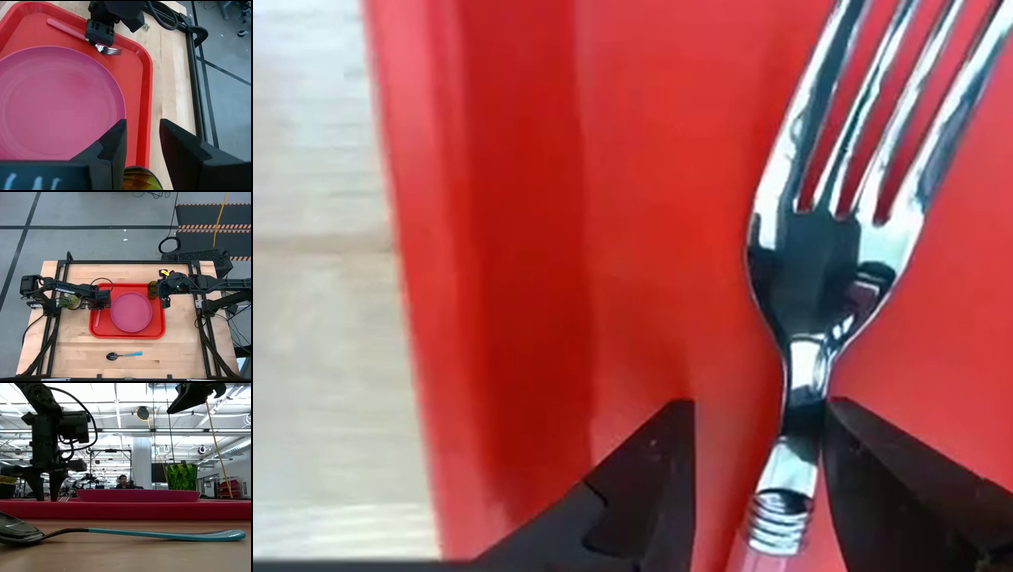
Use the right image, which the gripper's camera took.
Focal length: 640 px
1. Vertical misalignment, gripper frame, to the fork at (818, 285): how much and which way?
Up 2.6 cm.
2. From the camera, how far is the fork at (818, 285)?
Around 10.1 cm.
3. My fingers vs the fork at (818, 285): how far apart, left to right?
Right 1.0 cm.
